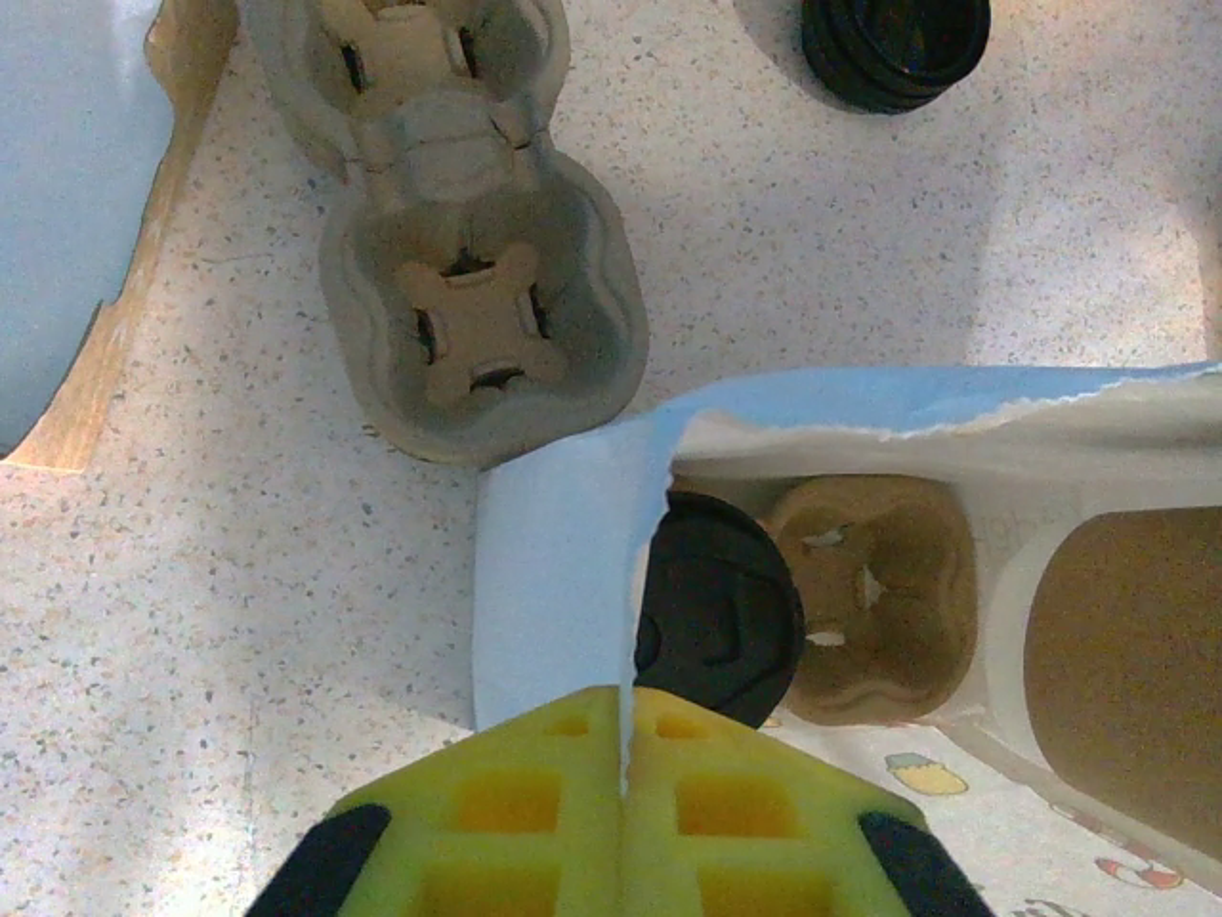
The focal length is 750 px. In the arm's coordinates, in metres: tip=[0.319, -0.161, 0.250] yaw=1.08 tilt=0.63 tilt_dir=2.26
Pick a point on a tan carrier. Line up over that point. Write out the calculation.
Tan carrier: at (869, 595)
Where the gripper would land: (476, 592)
Error right in the picture ≈ 0.146 m
Error up in the picture ≈ 0.001 m
Picture right, in the arm's axes = (cos(yaw), sin(yaw)) = (cos(1.08), sin(1.08)) = (0.471, 0.882)
Picture up, in the arm's axes = (-sin(yaw), cos(yaw)) = (-0.882, 0.471)
Move = error right × picture right + error up × picture up = 0.146 × (0.471, 0.882) + 0.001 × (-0.882, 0.471) = (0.068, 0.129) m
Target = tip + move = (0.319, -0.161) + (0.068, 0.129) = (0.387, -0.032) m
Length of the move = √(0.068² + 0.129²) = 0.146 m
Lined up before moving (within 0.02 m)? 0.146 ≥ 0.02, so no
